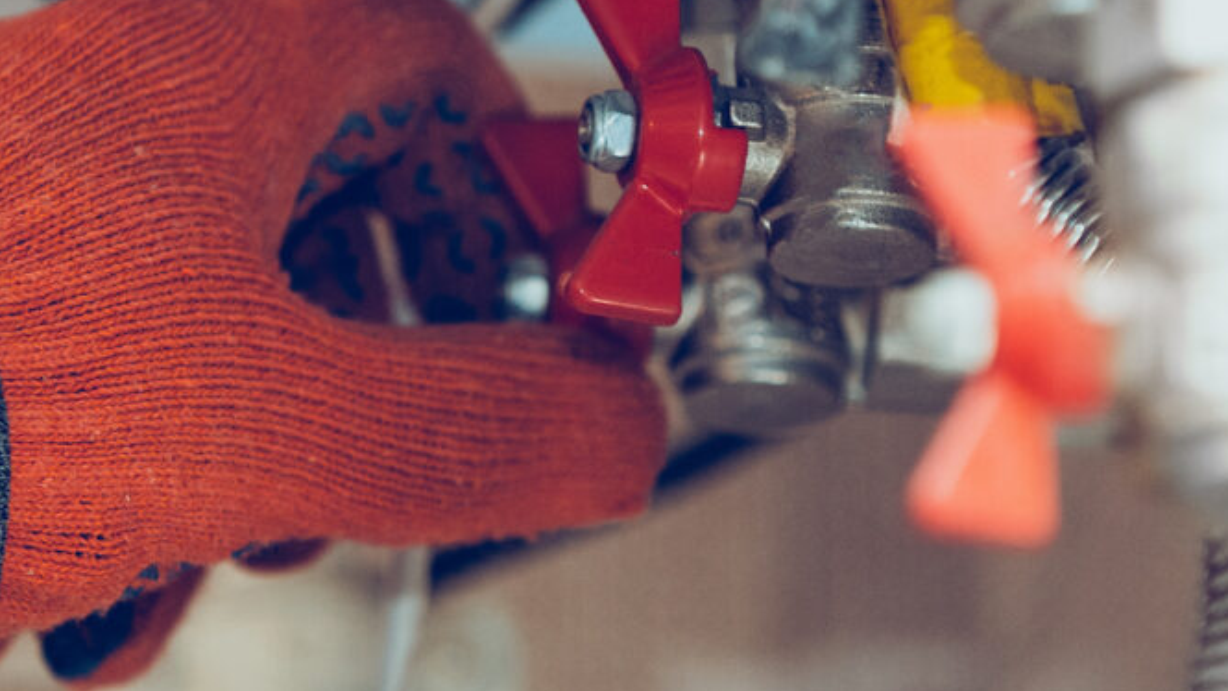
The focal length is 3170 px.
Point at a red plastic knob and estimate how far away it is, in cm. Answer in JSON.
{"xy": [1031, 333], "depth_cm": 41.4}
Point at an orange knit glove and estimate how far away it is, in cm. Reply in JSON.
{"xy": [202, 296], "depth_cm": 53.8}
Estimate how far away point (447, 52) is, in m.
0.591
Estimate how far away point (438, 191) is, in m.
0.602
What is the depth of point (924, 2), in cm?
49.1
